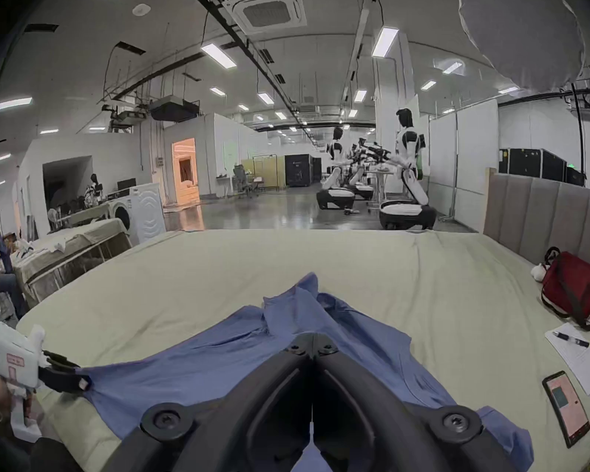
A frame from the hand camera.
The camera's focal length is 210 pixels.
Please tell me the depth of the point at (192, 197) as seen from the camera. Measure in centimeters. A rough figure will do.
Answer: Approx. 720 cm
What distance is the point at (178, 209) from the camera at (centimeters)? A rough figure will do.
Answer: Approx. 579 cm
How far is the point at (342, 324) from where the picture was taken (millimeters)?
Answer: Approx. 365 mm
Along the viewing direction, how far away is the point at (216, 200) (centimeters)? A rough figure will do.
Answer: Approx. 667 cm
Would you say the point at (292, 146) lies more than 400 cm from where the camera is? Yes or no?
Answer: Yes
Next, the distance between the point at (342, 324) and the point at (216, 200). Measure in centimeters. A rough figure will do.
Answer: Approx. 700 cm
